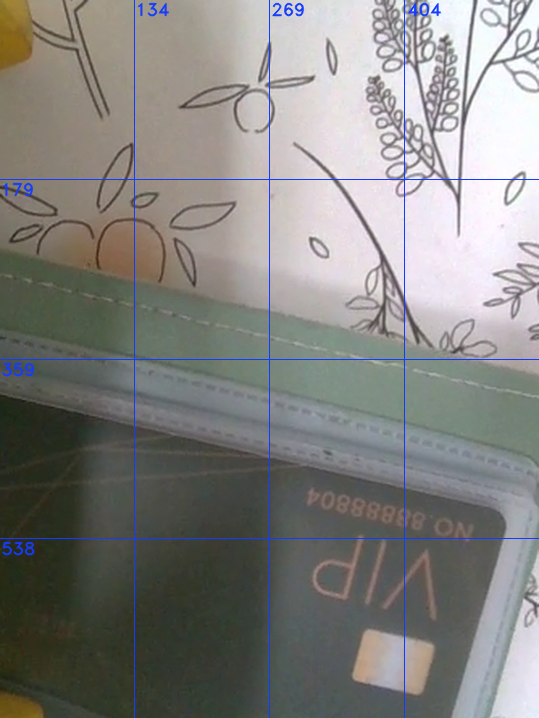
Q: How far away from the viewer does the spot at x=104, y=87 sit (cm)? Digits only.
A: 9.6
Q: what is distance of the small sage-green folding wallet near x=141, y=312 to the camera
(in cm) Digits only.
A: 9.2
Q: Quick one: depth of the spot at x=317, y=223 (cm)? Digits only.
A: 10.1
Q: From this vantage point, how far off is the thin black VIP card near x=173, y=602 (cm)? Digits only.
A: 9.1
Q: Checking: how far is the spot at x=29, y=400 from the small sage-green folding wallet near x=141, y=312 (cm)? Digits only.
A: 2.1
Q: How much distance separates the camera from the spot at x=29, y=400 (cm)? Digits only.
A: 9.0
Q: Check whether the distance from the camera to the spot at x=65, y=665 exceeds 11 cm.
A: no
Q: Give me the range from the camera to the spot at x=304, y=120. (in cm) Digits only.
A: 10.0
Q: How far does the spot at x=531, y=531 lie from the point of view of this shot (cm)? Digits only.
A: 9.8
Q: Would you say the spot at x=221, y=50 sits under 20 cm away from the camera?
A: yes
